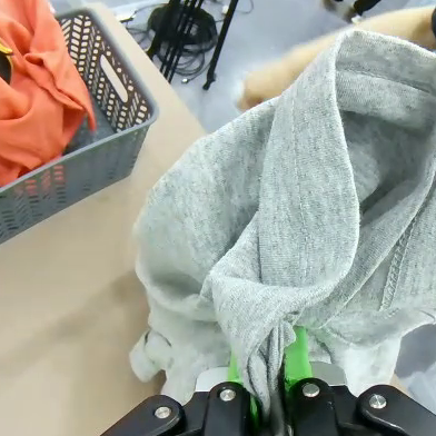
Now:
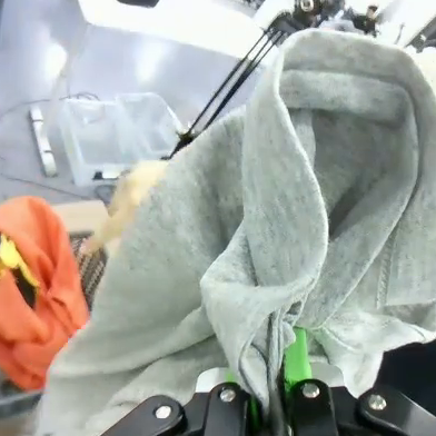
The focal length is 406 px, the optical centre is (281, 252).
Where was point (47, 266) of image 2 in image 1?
[21, 33]
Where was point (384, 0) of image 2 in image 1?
out of view
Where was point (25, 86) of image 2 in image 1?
out of view
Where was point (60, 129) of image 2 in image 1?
out of view
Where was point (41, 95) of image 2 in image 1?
out of view
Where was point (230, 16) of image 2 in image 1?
out of view
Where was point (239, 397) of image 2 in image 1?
on the gripper
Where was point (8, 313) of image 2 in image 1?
out of view
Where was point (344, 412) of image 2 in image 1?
on the gripper
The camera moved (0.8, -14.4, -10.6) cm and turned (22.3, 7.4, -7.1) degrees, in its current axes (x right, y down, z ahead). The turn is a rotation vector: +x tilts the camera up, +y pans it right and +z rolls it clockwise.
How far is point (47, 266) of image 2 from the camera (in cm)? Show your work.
Match in image 1: (21, 33)
Lens distortion: too large to triangulate
Estimated depth ≈ 44.5 cm
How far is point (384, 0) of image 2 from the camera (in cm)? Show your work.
Match in image 1: out of view, so can't triangulate
Estimated depth ≈ 494.6 cm
